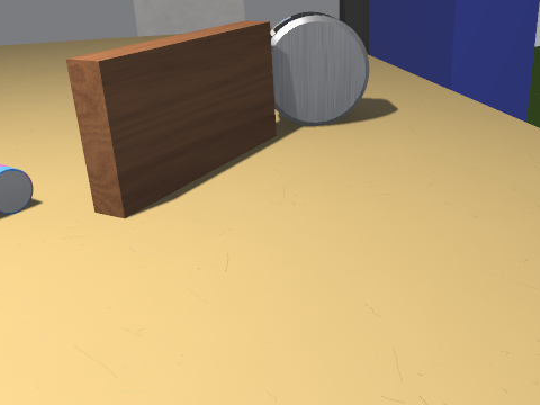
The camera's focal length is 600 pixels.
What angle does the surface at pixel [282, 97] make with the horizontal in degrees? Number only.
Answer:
90
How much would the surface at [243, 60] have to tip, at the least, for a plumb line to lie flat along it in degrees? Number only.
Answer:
0
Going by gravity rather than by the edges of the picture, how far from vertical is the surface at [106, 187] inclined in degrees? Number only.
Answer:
0
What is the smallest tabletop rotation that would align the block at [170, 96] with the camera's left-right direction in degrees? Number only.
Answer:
60
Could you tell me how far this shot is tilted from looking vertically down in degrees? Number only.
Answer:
67
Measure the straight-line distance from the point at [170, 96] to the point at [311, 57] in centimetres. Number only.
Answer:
14.6
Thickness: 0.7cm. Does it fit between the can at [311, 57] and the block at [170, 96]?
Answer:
yes
